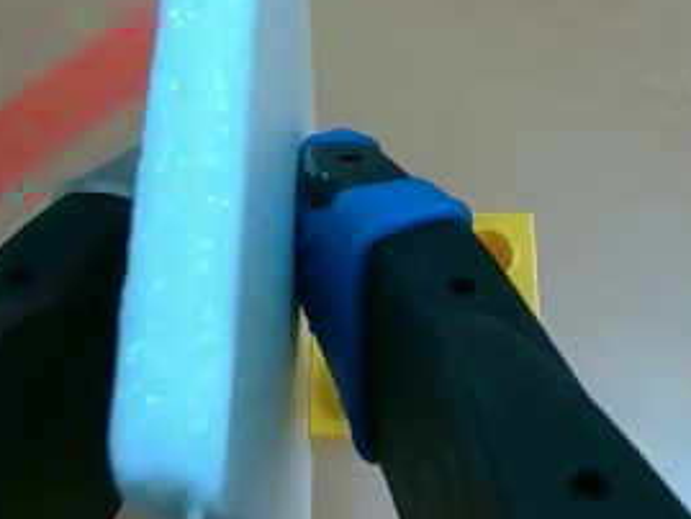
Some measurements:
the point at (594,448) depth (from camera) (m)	0.071
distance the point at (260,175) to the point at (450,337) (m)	0.021
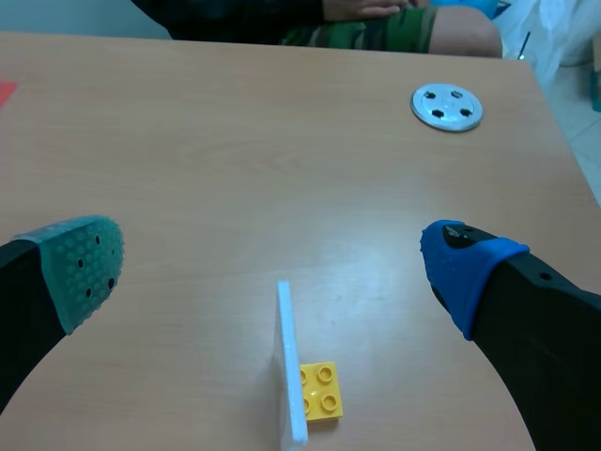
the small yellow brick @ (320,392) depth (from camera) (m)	0.218
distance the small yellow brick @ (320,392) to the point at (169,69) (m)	0.369
